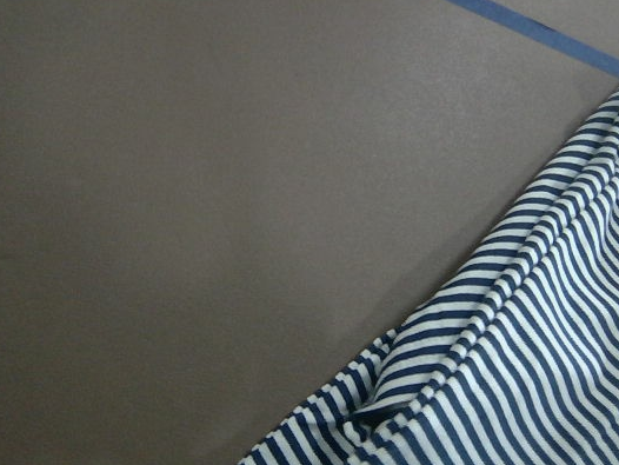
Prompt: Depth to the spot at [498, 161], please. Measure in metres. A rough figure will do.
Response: It's roughly 0.23 metres from the lens.

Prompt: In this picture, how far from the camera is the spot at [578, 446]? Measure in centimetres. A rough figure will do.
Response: The spot at [578, 446] sits about 21 centimetres away.

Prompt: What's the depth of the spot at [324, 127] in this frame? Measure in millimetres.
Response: 217 millimetres or so.

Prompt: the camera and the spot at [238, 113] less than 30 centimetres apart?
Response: yes

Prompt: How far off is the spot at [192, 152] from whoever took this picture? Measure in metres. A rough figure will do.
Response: That's 0.20 metres.

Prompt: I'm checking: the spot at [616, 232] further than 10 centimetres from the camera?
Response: yes

